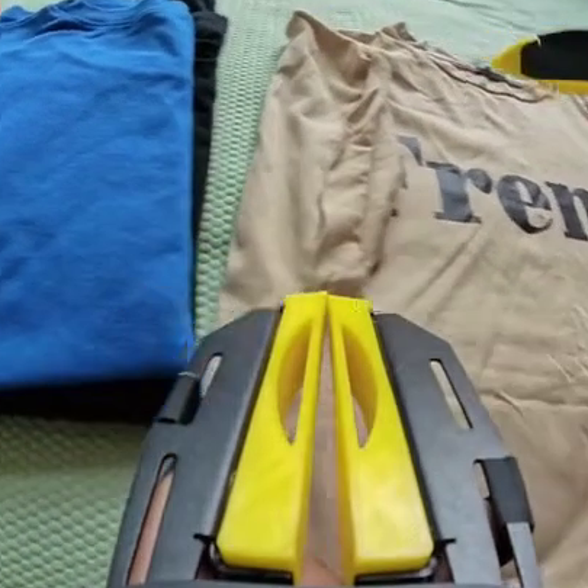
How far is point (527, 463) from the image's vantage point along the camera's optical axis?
0.712 ft

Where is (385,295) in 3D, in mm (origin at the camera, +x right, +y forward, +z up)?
(62, 271, -1)

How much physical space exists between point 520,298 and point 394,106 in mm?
218

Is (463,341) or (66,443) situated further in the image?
(463,341)

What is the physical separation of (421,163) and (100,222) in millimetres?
262

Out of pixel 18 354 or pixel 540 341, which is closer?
pixel 18 354

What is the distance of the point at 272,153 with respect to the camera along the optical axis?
0.313 metres

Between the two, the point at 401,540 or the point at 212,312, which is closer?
the point at 401,540

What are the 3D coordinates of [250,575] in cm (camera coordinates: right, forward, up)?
(-0.8, 6.0, -4.8)

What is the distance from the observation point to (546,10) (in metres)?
0.720

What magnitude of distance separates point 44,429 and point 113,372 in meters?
0.075

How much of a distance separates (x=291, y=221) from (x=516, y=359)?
0.184 meters

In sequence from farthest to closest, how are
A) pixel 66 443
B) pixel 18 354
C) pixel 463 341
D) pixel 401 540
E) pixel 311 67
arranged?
pixel 311 67
pixel 463 341
pixel 66 443
pixel 18 354
pixel 401 540

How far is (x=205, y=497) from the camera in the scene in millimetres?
69

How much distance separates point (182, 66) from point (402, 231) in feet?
0.676

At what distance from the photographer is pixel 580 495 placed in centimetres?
20.6

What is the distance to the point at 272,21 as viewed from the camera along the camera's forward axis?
432mm

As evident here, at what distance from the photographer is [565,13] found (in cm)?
74.9

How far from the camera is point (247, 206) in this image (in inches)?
11.16

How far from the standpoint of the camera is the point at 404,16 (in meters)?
0.499

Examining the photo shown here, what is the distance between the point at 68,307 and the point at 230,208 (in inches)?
5.31

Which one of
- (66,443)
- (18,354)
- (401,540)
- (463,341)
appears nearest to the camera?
(401,540)

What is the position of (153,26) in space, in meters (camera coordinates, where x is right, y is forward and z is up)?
(-0.115, 0.278, 0.212)
